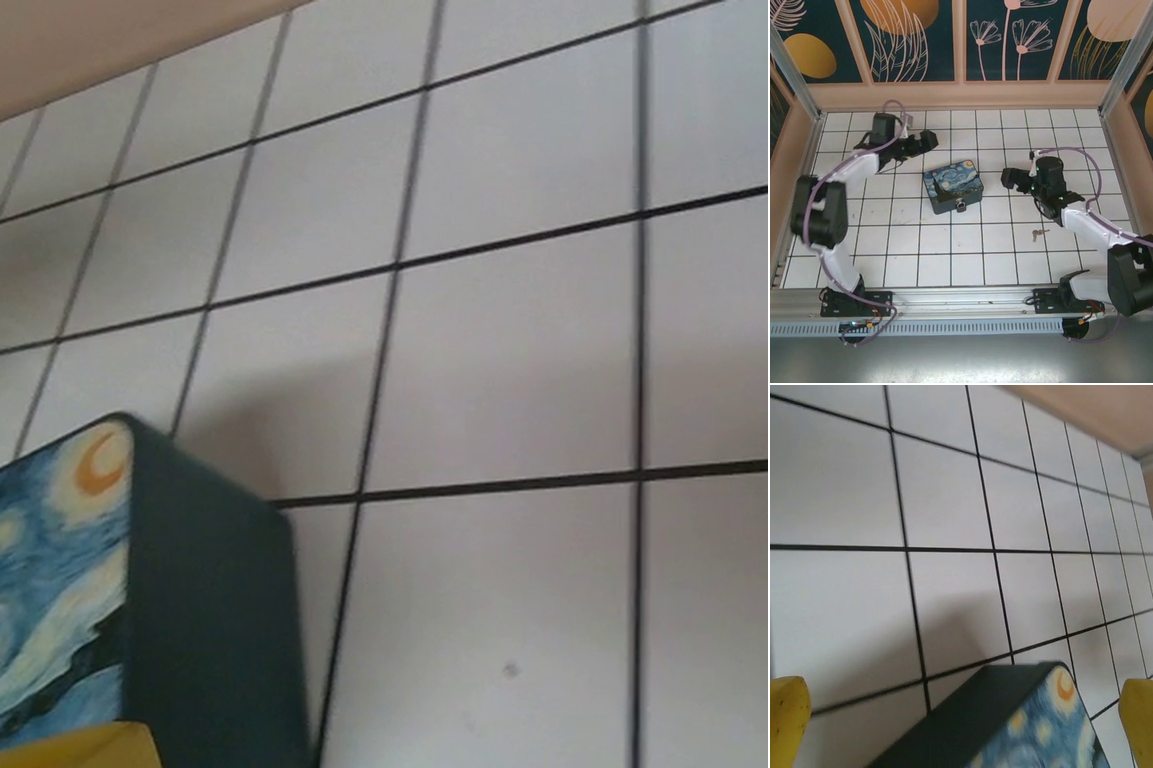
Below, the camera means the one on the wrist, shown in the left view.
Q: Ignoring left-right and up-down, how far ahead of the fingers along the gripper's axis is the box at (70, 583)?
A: Approx. 10 cm.
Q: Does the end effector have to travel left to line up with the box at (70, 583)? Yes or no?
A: Yes.
